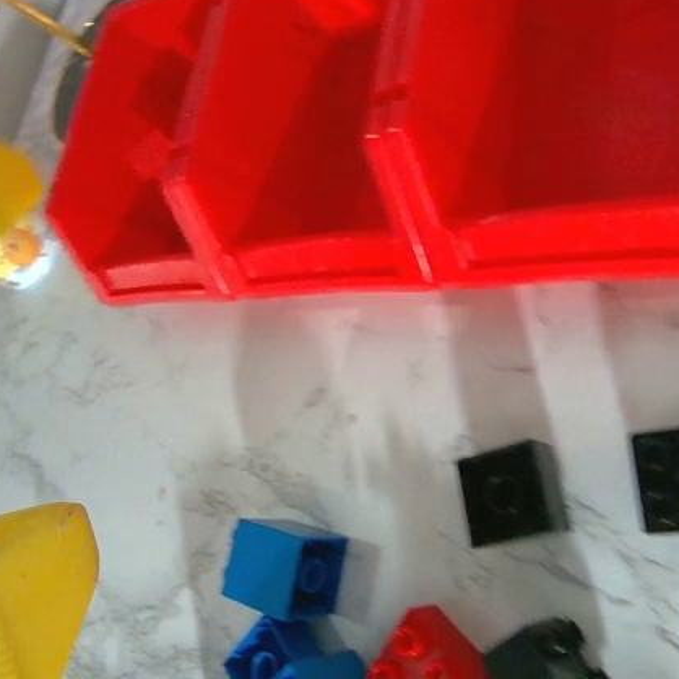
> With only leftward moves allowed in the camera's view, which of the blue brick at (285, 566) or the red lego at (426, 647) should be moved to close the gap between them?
The red lego
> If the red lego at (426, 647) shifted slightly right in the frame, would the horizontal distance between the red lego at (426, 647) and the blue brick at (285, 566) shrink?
No
